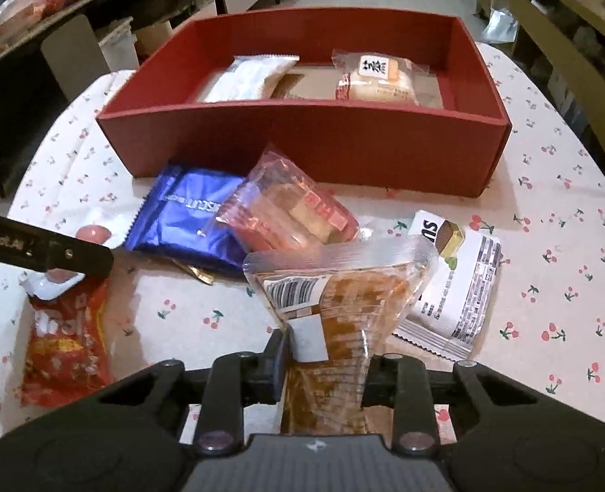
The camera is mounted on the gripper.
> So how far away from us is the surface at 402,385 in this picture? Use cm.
7.7 cm.
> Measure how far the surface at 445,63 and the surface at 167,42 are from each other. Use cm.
About 28.0 cm, straight-line.
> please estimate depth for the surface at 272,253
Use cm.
The depth is 14.9 cm.
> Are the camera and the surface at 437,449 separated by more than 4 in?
no
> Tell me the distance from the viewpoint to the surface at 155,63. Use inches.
The camera is 10.5 in from the surface at 155,63.
